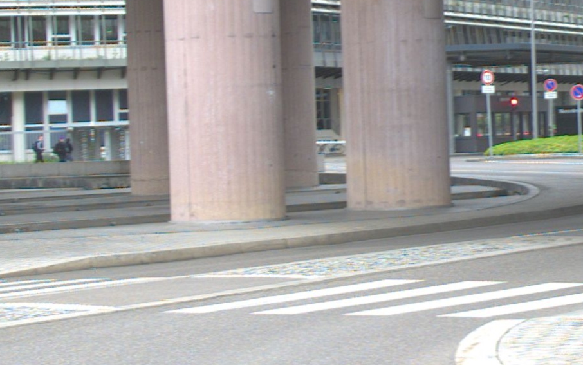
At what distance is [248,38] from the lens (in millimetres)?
37802

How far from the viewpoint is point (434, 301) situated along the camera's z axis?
22377 mm

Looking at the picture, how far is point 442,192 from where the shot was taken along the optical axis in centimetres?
4152

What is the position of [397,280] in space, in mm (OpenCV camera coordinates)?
(1216, 1109, 25178)

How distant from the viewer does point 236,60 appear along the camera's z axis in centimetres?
3781

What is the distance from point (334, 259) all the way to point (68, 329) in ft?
29.5

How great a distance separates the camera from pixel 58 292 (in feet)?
83.9

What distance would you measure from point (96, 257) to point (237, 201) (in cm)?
720

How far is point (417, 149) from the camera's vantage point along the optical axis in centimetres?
4145

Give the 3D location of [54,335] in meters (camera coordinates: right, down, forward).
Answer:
(-2.18, 1.39, 20.35)

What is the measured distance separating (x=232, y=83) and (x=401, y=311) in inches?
673

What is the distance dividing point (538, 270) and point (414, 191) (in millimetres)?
15635

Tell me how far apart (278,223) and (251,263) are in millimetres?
8269

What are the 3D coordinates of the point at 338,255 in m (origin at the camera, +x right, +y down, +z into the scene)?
(0.63, 0.98, 29.66)

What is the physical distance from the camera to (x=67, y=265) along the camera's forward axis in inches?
1201

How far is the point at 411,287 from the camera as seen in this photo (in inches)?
957

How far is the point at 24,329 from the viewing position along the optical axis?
2072 cm
